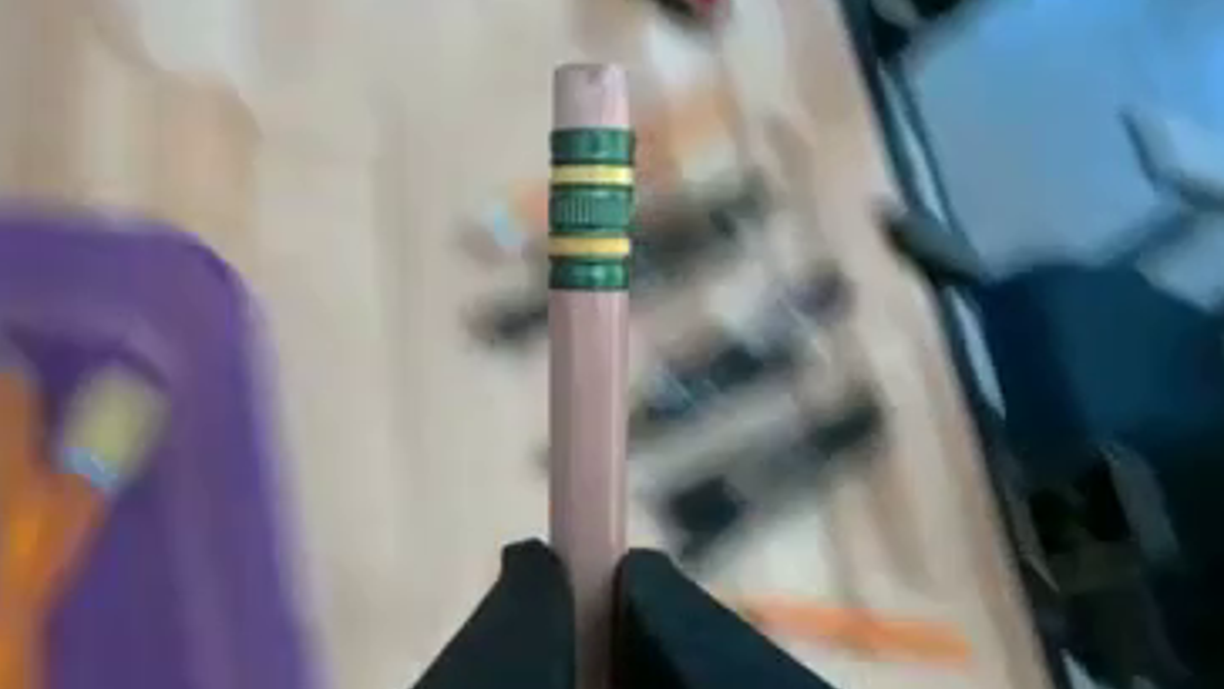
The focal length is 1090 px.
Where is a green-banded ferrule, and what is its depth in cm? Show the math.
Position in the image: (596, 152)
Endpoints: (591, 129), (591, 290)
Apparent size = 290 − 129 = 161 px
Actual size ≈ 1.4 cm
Distance from the camera = focal length × actual size ÷ apparent size = 1090 × 1.4 ÷ 161 = 9.5 cm
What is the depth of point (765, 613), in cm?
35.6
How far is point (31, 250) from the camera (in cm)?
24.4
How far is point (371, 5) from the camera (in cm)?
37.2
